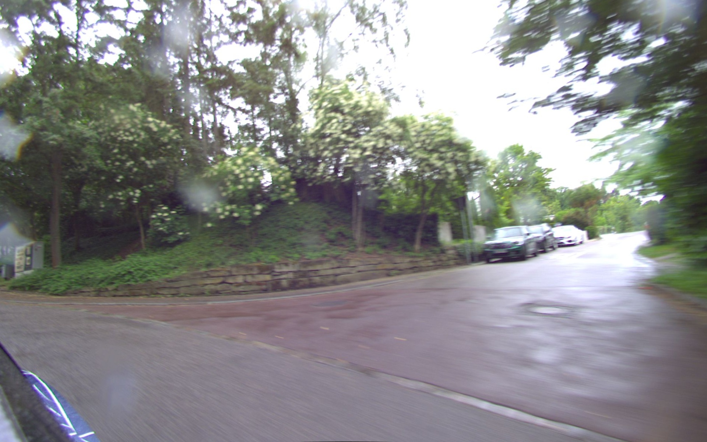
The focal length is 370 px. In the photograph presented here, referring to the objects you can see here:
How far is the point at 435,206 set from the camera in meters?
16.6

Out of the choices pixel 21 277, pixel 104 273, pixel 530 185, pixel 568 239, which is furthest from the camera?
pixel 530 185

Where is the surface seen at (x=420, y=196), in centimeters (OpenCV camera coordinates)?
(325, -100, 1642)

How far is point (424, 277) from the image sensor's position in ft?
40.0

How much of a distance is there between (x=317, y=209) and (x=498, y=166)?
750 centimetres

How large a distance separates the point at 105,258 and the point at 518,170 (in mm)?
40831

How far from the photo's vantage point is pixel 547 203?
40.7 meters

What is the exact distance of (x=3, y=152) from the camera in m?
10.4

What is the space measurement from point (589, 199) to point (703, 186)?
36393mm

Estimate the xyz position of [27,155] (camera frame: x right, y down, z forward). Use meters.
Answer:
(-8.98, -1.73, 10.30)

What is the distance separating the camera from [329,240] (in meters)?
13.3

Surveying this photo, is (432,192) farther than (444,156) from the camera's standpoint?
Yes

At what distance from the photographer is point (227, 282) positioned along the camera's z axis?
425 inches

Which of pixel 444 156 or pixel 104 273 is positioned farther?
pixel 444 156

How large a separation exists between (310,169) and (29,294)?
10256mm

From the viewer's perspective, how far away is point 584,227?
40.4 meters

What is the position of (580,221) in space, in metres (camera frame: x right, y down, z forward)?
(25.28, 0.18, 39.90)

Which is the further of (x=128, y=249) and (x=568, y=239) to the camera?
(x=568, y=239)

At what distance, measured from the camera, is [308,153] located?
51.1ft

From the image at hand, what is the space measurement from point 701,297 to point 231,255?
1133cm

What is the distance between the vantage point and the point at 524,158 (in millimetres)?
41748

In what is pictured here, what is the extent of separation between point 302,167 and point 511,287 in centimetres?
1006

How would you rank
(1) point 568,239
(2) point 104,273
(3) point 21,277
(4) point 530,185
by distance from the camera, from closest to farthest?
(2) point 104,273 → (3) point 21,277 → (1) point 568,239 → (4) point 530,185
